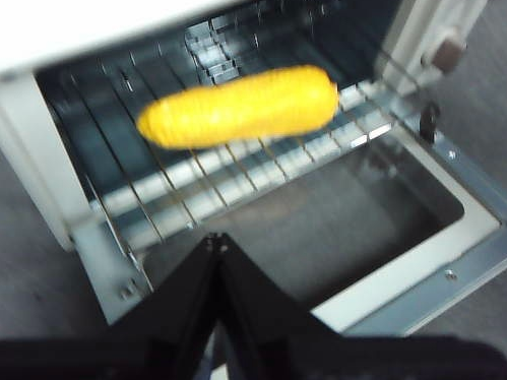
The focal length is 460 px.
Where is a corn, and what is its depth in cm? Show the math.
Pixel: (289, 100)
Edge pixels: (137, 121), (337, 95)
Apparent size = √((337 − 137)² + (121 − 95)²) = 202 px
Real size ≈ 13.5 cm
Distance = focal length × real size ÷ apparent size = 460 × 13.5 ÷ 202 = 30.7 cm
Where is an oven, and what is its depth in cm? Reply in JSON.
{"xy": [79, 17], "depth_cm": 20.5}
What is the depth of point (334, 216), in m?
0.382
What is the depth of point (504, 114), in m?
0.448
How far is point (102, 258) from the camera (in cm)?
31.0
